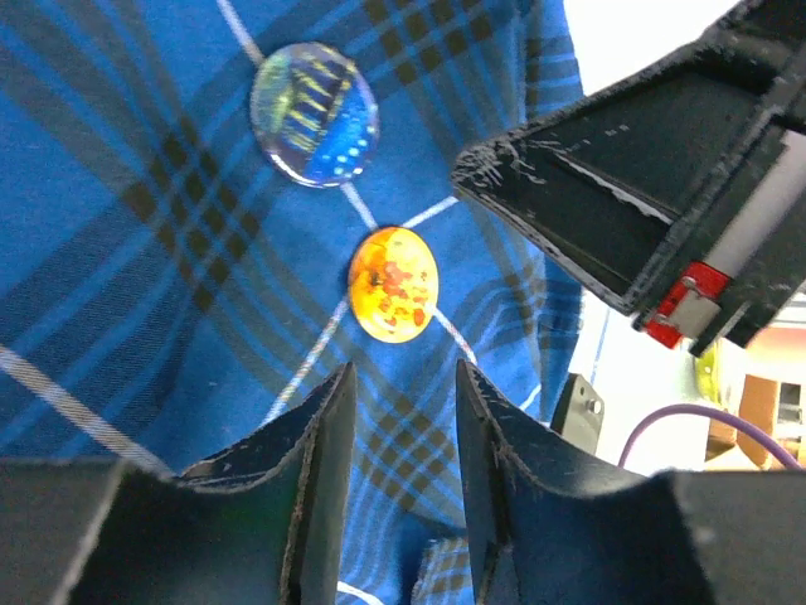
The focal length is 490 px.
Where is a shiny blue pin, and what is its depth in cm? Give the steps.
Pixel: (312, 132)
Opposite edges: (277, 50), (351, 179)
Size in pixels = √((351 - 277)² + (179 - 50)²) = 149 px
Real size ≈ 4.3 cm
Distance from the camera = focal length · real size / size in pixels = 490 · 4.3 / 149 = 14.1 cm
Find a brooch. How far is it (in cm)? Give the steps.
Pixel: (393, 284)
Opposite edges: (392, 226), (392, 343)
Size in pixels = 343 - 226 = 117 px
Real size ≈ 4.4 cm
Distance from the camera = focal length · real size / size in pixels = 490 · 4.4 / 117 = 18.4 cm
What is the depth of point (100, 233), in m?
0.100
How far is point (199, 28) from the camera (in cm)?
12.2
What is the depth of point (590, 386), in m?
0.348
